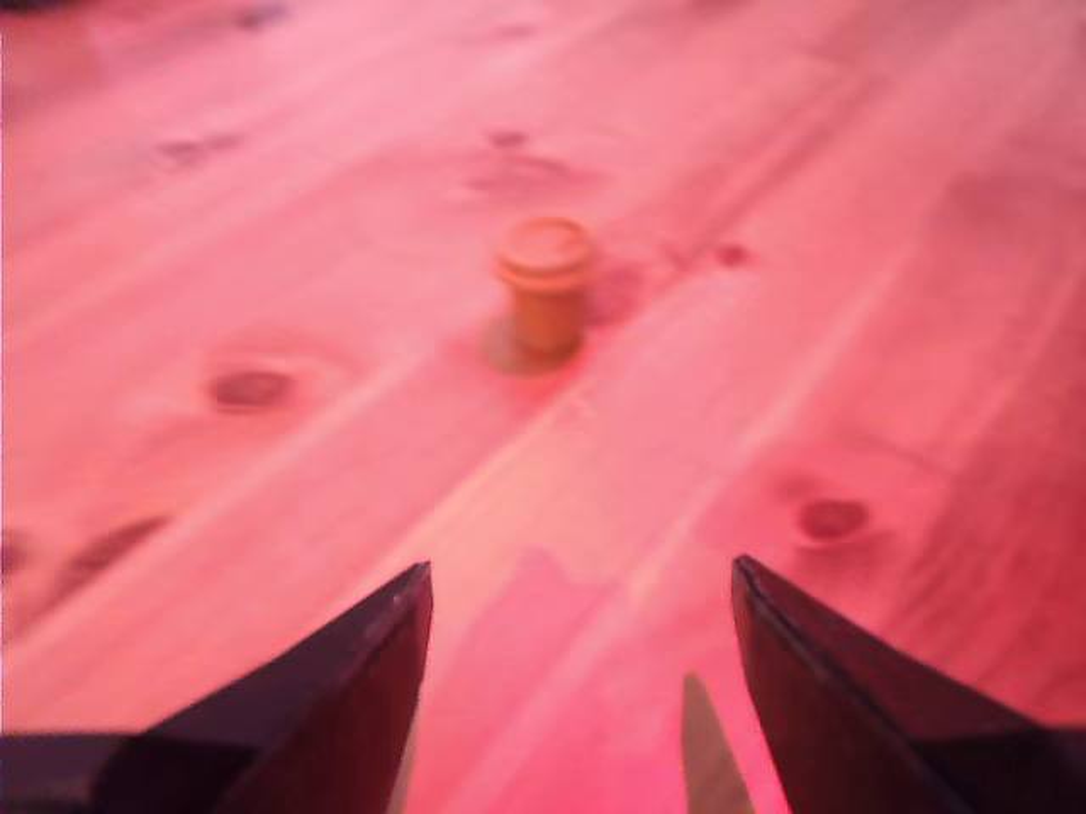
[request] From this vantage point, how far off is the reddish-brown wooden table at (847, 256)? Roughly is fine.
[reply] 0.24 m
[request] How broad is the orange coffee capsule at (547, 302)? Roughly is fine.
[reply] 0.02 m
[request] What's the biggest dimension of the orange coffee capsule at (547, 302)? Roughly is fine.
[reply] 0.04 m
